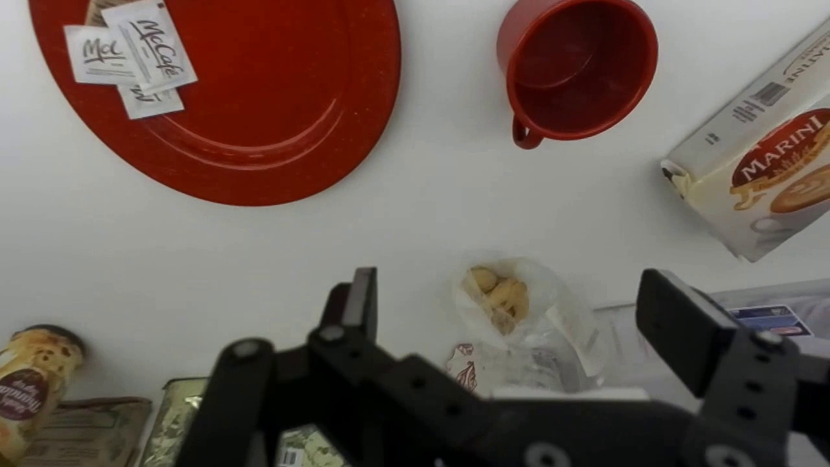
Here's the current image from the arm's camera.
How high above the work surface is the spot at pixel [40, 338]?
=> Its height is 1.9 cm.
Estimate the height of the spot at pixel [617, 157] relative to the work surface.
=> Its height is 0.0 cm.
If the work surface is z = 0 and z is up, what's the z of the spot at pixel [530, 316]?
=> It's 2.4 cm up.
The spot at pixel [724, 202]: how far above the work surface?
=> It's 6.3 cm up.
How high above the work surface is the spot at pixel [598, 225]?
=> Its height is 0.0 cm.
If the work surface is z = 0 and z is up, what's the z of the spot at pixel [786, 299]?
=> It's 2.0 cm up.
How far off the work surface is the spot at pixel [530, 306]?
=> Its height is 2.2 cm.
